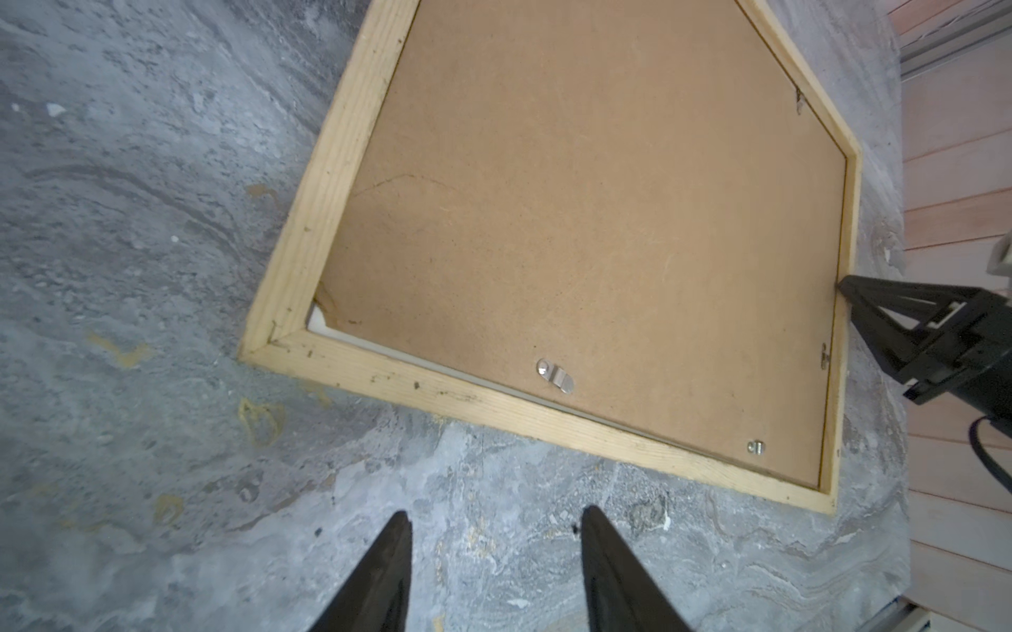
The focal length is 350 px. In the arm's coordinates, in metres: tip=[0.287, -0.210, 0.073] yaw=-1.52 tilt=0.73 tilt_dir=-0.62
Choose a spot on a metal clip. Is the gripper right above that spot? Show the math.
Metal clip: at (550, 372)
Going straight down, the gripper lands at: (418, 467)
Offset right in the image ≈ 0.063 m
Offset up in the image ≈ 0.036 m
Image right, in the arm's axes = (cos(yaw), sin(yaw)) = (cos(-1.52), sin(-1.52)) = (0.051, -0.999)
Image up, in the arm's axes = (-sin(yaw), cos(yaw)) = (0.999, 0.051)
Move = offset right · image right + offset up · image up = 0.063 · (0.051, -0.999) + 0.036 · (0.999, 0.051) = (0.039, -0.061) m
New position = tip + move = (0.287, -0.210) + (0.039, -0.061) = (0.326, -0.271) m
Length of the move = √(0.039² + (-0.061)²) = 0.072 m
Lined up (within 0.02 m)? 0.072 ≥ 0.02, so no
